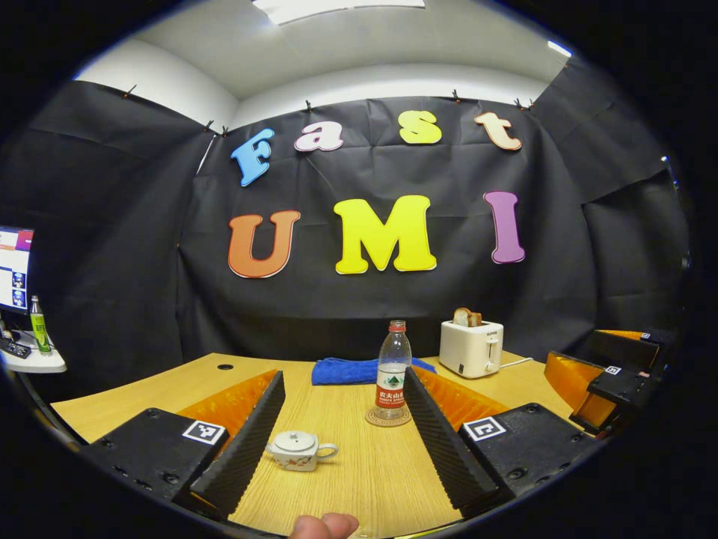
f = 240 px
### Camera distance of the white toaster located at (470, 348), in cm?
49.9 centimetres

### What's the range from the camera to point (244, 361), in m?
0.662 metres

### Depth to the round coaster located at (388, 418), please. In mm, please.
348 millimetres

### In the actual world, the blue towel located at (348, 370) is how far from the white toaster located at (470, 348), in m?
0.329 metres

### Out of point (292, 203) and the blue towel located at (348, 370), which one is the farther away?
Point (292, 203)

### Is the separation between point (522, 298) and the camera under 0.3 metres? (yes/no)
No

